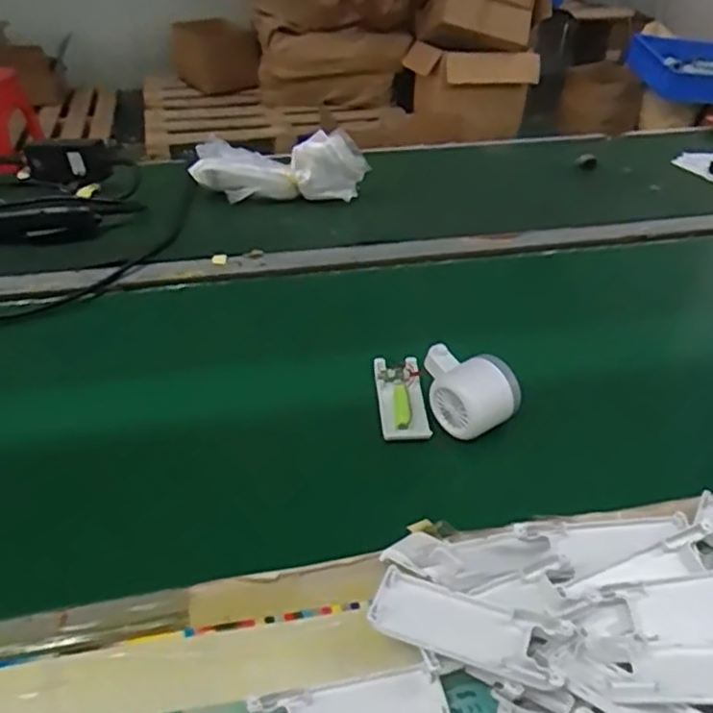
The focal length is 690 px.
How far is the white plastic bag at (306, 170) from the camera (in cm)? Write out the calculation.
Opposite edges: (188, 169), (369, 166)
Real size ≈ 24.2 cm
Apparent size = √((369 − 188)² + (169 − 166)²) = 181 px
Distance = focal length × real size ÷ apparent size = 690 × 24.2 ÷ 181 = 92.3 cm
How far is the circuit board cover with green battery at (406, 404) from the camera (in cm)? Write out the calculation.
Opposite edges: (406, 358), (418, 440)
Real size ≈ 7.3 cm
Apparent size = √((418 − 406)² + (440 − 358)²) = 83 px
Distance = focal length × real size ÷ apparent size = 690 × 7.3 ÷ 83 = 60.7 cm
